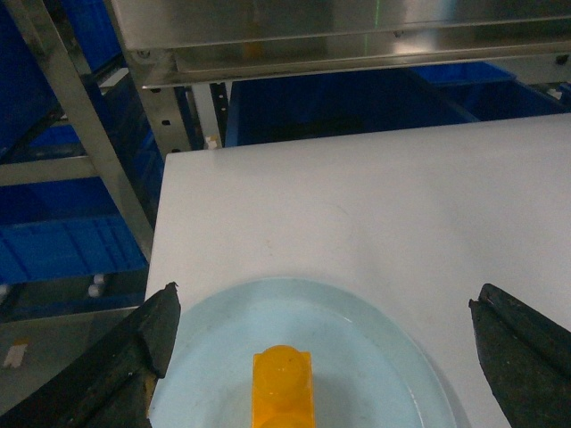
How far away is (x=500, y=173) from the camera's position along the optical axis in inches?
13.64

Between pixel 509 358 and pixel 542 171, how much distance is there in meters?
0.335

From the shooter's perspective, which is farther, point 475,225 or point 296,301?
point 475,225

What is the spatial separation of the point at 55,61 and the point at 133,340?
1.445 feet

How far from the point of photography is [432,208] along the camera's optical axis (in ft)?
1.042

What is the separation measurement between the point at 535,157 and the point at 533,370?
356 millimetres

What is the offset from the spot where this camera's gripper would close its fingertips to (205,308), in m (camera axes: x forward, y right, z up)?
(0.139, -0.067, -0.035)

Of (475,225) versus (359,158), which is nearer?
(475,225)

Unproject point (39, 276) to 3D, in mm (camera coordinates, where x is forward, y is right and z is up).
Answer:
(815, -575, -127)

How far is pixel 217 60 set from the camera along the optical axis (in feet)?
1.074

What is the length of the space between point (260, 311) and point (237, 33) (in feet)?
0.711

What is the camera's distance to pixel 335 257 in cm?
28.3

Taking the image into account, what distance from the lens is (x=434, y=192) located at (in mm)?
331

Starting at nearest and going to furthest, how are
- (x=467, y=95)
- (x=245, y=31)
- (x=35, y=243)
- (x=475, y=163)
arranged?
(x=245, y=31) → (x=475, y=163) → (x=35, y=243) → (x=467, y=95)

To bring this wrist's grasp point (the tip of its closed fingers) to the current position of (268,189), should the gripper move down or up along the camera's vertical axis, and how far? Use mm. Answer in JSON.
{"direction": "up", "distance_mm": 53}

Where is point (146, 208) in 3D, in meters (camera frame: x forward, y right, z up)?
(0.582, -0.236, 0.021)

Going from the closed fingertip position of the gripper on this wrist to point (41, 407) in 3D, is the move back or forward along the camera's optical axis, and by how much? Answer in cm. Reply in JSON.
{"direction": "back", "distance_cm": 3.9}

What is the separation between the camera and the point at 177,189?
0.345m

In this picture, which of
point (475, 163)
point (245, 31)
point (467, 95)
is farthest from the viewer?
point (467, 95)

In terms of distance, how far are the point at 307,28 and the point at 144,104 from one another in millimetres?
270

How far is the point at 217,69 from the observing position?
33.1 cm

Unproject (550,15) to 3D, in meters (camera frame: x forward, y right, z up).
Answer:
(0.304, 0.217, 0.174)

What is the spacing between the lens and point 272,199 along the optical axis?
0.330 meters

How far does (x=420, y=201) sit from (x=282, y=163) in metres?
0.138

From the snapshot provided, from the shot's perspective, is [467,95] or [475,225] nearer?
[475,225]

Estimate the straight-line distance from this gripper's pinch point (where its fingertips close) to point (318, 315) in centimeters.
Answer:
15.1

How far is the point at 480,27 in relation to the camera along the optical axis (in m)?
0.321
